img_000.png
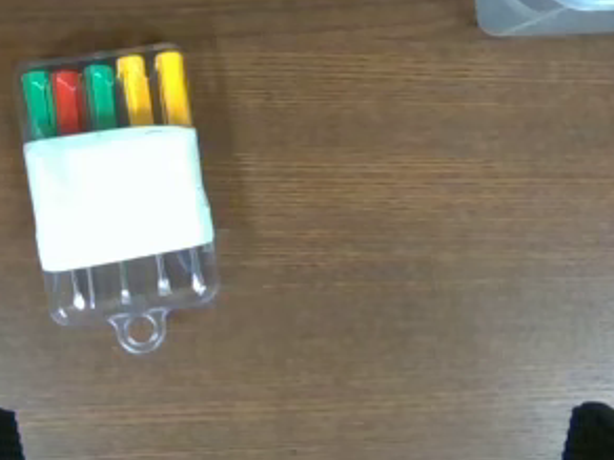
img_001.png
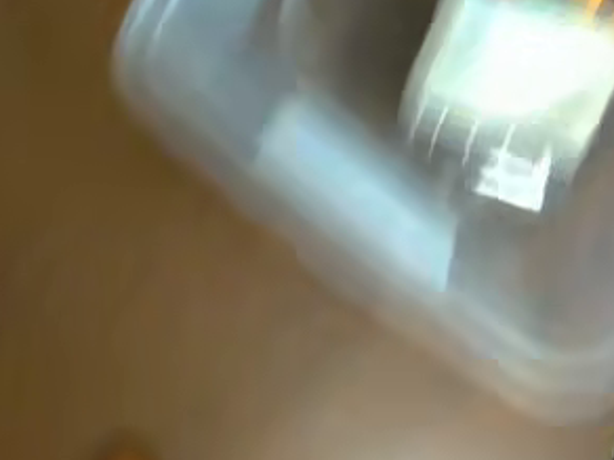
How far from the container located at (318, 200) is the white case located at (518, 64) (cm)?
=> 10.9cm
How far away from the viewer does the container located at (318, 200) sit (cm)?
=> 30.8cm
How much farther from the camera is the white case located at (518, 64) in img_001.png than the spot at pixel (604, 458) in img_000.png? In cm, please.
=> 15.0cm
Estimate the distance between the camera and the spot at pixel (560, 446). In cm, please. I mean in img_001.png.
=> 32.6cm
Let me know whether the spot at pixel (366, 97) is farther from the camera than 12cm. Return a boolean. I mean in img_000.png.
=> true
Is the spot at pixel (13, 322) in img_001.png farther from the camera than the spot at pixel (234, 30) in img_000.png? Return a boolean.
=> true
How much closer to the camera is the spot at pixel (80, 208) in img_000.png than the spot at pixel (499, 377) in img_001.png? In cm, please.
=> 4.7cm
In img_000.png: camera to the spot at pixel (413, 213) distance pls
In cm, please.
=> 31.1cm
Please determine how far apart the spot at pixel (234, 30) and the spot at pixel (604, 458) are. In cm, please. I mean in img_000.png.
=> 25.5cm
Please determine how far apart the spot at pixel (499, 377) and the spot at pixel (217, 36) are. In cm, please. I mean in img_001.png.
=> 20.0cm
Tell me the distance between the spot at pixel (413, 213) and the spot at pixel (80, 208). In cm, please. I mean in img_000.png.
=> 14.4cm
